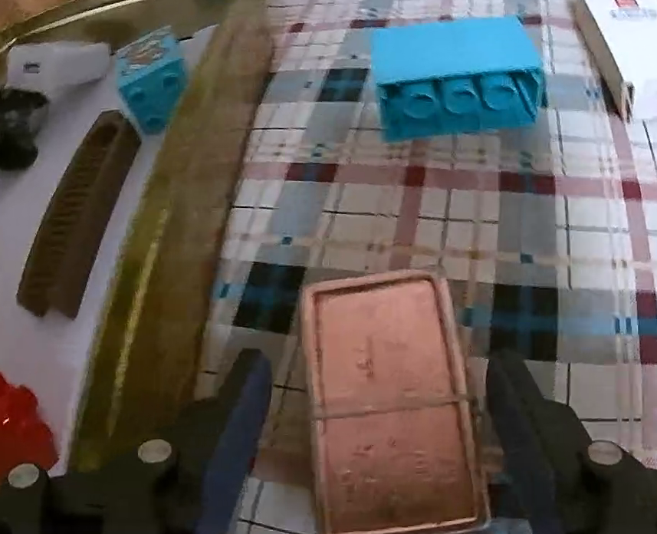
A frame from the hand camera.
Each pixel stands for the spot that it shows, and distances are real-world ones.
- Pixel (303, 82) from pixel (279, 381), distance?
- 14.3cm.
- Please estimate how far pixel (632, 185) lies from pixel (107, 366).
- 17.9cm.
- Would you say pixel (632, 185) is behind pixel (237, 113), depth-wise, from the camera's view? (yes/no)
- No.
- Determine whether pixel (108, 19) or pixel (600, 470) is closer to the camera.
- Pixel (600, 470).
- Work out how far pixel (237, 113) is from pixel (600, 470).
- 17.5cm.
- If I'm looking through this camera, how far away is pixel (303, 82)?
- 21.4cm.
- Find the difference in distance from the camera, pixel (279, 381) versus pixel (107, 366).
- 4.0cm.
